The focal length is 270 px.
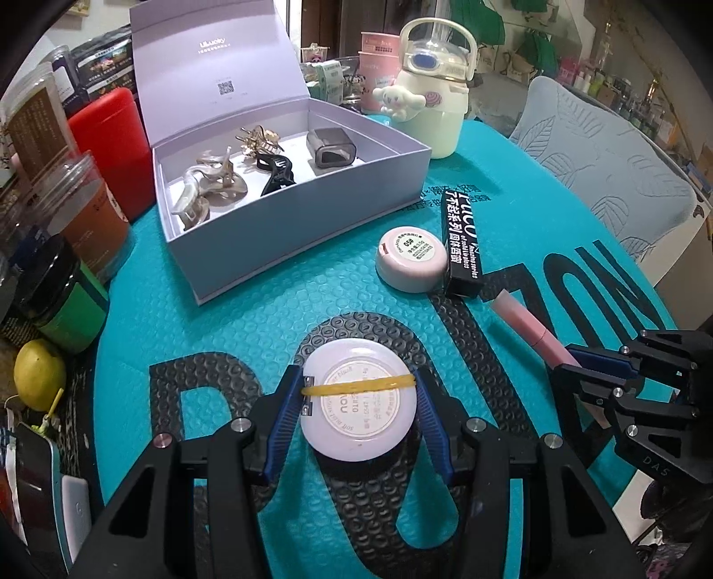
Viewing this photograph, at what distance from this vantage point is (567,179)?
14.79 inches

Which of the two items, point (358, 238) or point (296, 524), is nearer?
point (296, 524)

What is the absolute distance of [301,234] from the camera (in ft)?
0.62

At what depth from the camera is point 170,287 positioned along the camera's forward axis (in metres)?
0.18

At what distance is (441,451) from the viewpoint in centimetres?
7.1

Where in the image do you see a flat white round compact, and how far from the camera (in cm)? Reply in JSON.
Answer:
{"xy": [359, 408], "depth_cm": 10.6}

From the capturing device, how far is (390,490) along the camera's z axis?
0.371ft

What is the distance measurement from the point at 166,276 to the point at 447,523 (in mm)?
255

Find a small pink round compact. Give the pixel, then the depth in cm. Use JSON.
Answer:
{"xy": [412, 258], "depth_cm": 17.3}

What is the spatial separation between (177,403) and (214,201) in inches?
7.58

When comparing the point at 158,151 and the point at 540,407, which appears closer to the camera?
the point at 540,407

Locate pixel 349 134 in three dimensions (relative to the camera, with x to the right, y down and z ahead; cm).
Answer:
(-0.7, -19.6, 27.9)

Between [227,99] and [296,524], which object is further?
[227,99]

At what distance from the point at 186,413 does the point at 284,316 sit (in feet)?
0.29

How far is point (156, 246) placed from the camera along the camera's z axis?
0.20 meters

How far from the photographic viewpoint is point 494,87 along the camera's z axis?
4.839 ft

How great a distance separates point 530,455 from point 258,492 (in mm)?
123

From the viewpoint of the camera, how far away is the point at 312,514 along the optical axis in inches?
4.06

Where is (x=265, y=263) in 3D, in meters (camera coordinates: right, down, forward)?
(-0.063, -0.027, 0.185)
